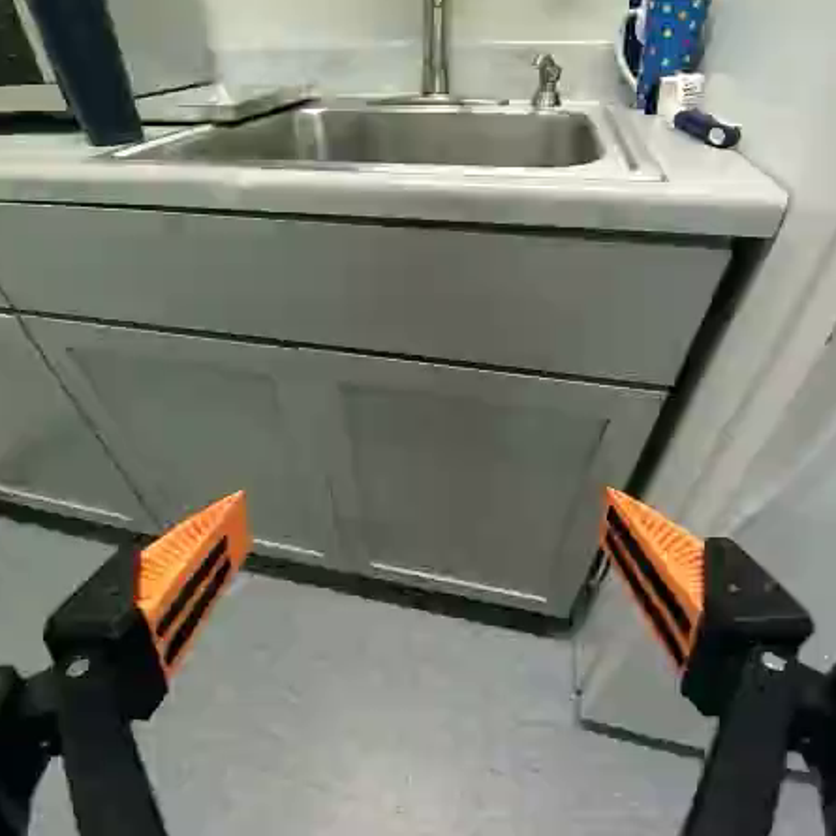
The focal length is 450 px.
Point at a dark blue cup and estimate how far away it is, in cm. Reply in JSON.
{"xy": [87, 68], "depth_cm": 53.6}
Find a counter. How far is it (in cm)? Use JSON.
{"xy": [2, 166], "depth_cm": 53.6}
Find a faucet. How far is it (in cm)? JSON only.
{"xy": [434, 19], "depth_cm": 71.7}
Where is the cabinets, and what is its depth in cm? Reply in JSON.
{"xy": [196, 412], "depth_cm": 72.2}
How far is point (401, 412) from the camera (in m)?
0.622
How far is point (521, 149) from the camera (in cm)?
79.3
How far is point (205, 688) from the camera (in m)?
0.849
